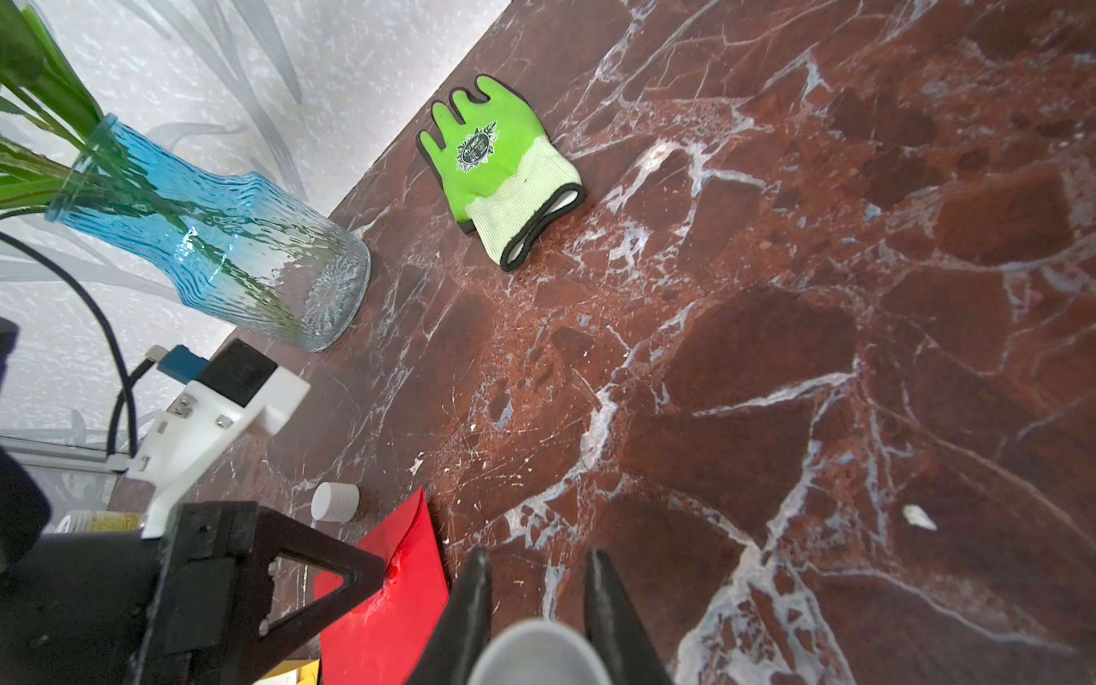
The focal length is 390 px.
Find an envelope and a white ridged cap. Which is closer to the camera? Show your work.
Envelope: pixel (385, 605), depth ~ 22.8 cm
White ridged cap: pixel (335, 501), depth ~ 26.6 cm
Comparison: 22.8 < 26.6
Closer: envelope
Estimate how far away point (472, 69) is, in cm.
42.2
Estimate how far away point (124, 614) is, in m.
0.139
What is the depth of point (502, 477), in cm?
21.7
